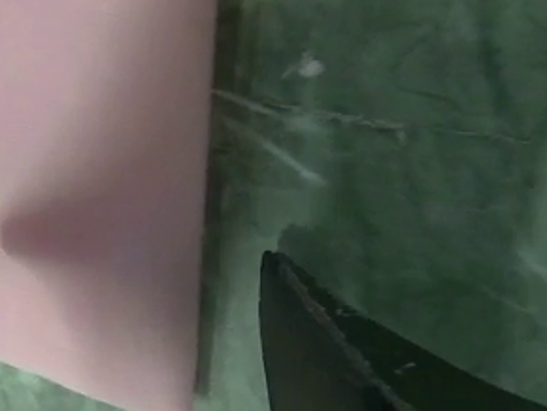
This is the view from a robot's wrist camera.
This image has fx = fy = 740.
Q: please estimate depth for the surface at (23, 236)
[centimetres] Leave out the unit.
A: 16.6
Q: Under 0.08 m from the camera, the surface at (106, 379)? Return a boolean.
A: false
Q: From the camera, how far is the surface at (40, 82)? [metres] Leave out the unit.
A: 0.154
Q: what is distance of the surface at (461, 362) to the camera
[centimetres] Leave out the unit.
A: 14.8
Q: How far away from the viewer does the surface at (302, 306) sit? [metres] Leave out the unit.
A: 0.114
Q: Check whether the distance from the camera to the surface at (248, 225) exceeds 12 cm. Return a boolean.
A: true
